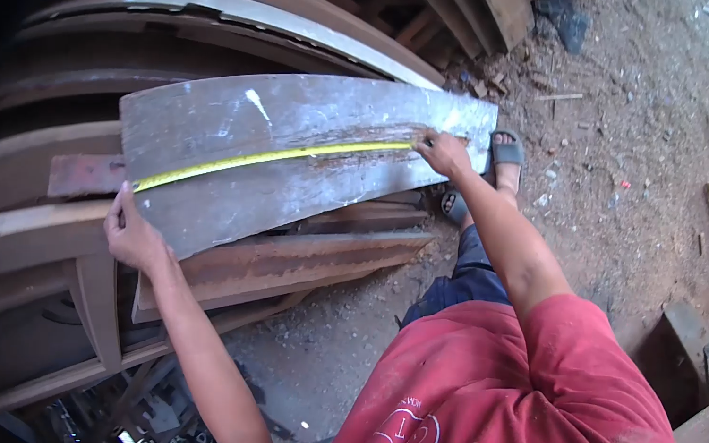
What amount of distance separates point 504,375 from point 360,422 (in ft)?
0.650

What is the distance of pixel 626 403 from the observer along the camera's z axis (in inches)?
4.12

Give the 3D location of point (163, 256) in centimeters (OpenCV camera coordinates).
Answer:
(-26.1, 3.7, 32.9)

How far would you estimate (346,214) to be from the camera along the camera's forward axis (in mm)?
845

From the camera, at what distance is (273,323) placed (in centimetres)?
205.2

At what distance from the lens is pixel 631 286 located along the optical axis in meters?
0.879

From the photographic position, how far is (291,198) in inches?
21.52

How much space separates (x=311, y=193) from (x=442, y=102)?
0.457m

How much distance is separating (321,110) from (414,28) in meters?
0.582

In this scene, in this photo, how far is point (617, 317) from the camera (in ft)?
3.088

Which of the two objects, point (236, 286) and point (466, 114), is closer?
point (236, 286)

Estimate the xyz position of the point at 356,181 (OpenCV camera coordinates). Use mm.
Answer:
(2, -89, 643)

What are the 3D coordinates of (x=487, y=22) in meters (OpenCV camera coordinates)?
(0.367, -0.630, 0.671)

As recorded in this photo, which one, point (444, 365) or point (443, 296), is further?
point (443, 296)

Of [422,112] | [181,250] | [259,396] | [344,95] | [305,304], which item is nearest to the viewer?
[181,250]

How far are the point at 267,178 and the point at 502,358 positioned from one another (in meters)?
0.481

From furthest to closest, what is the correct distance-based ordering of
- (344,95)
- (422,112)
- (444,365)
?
(422,112)
(344,95)
(444,365)

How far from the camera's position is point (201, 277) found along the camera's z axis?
56.4 centimetres

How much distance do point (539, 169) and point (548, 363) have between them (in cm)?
101.6

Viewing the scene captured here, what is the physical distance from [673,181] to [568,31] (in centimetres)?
77.0

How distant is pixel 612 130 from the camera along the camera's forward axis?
2.533 feet

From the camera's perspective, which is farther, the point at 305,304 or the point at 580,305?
the point at 305,304

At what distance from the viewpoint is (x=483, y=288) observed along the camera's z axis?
0.470 m
